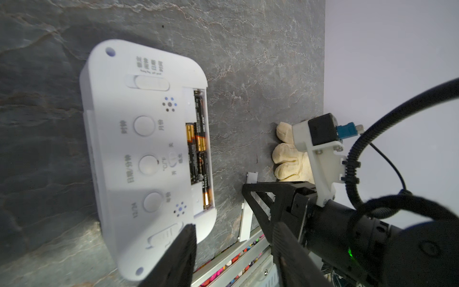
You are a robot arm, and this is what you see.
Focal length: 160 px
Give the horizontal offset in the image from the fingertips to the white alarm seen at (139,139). Left by 54 millimeters.
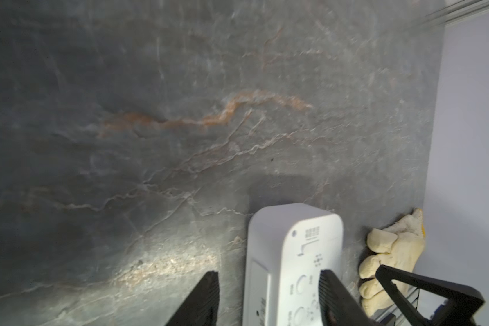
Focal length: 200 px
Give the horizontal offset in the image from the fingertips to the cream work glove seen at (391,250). Right by 222 millimeters.
